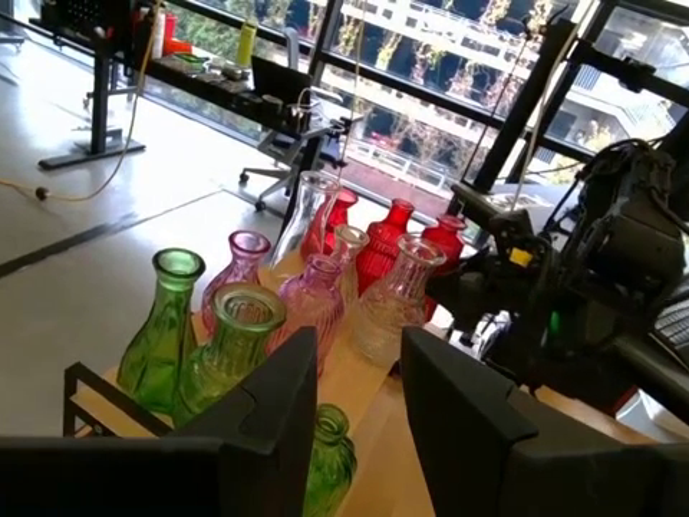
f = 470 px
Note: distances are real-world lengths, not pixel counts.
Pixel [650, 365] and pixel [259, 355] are 0.84 metres apart.
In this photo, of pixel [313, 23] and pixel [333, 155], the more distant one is pixel [313, 23].
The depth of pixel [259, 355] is 0.31 metres.
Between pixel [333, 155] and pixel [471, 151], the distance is 1.32 metres.
